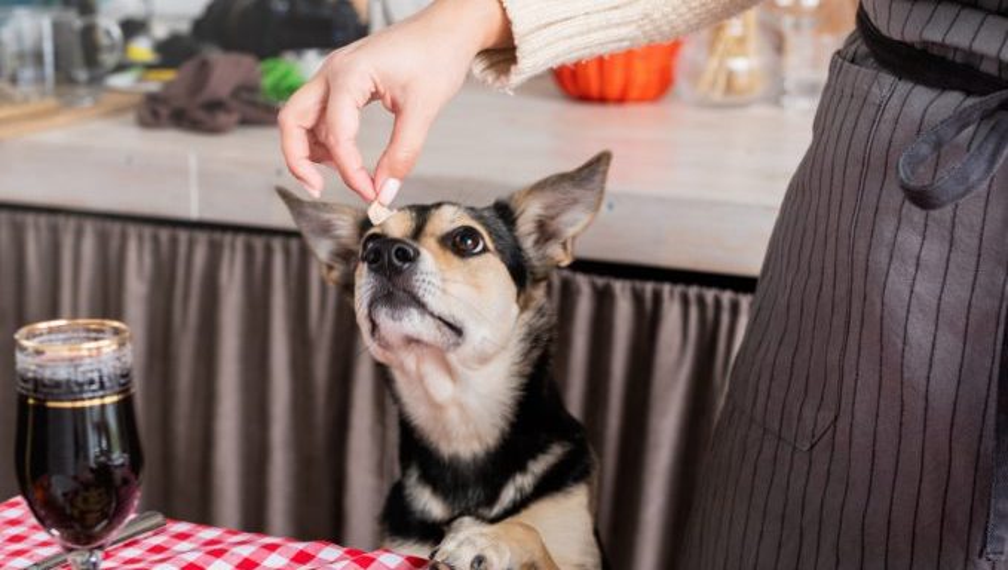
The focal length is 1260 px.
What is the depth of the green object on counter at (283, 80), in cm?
224.8
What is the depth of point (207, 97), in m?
2.113
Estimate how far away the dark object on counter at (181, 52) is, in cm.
273.0
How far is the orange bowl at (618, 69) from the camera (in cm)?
227.7
